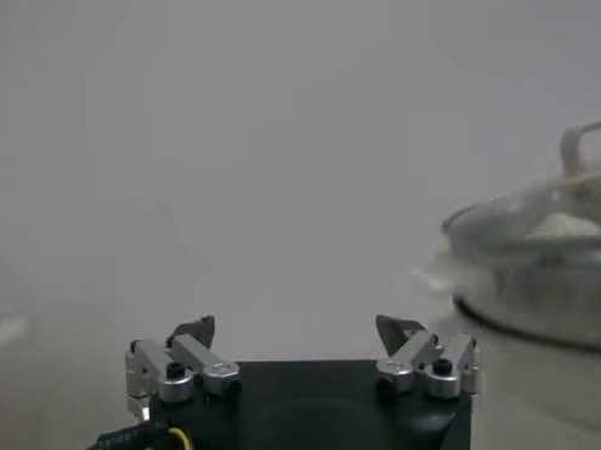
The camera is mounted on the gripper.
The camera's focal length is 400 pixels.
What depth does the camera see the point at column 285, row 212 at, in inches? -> 24.5 in
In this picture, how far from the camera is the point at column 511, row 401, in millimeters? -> 320 mm
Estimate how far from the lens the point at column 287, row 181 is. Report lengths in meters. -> 0.618 m
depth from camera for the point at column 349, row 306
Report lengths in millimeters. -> 637 mm
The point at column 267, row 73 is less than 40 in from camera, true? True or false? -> True
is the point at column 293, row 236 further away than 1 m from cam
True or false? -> False
